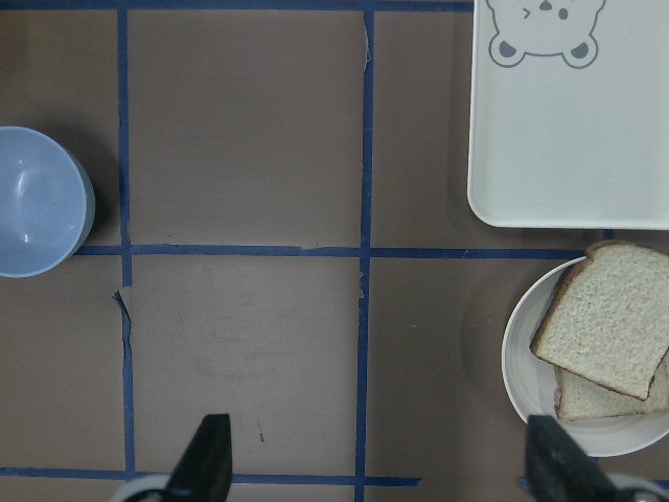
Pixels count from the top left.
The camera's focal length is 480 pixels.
(1) Distance between pixel (213, 472) and pixel (635, 107) please
(A) 35.1 cm
(B) 50.9 cm
Solution: B
(2) what depth is pixel (69, 350) at
(A) 49.6 cm
(B) 33.8 cm
Solution: A
(3) In this picture, how far from the camera is pixel (138, 309)?
(A) 14.9 cm
(B) 27.0 cm
(C) 49.2 cm
(D) 8.2 cm
Solution: C
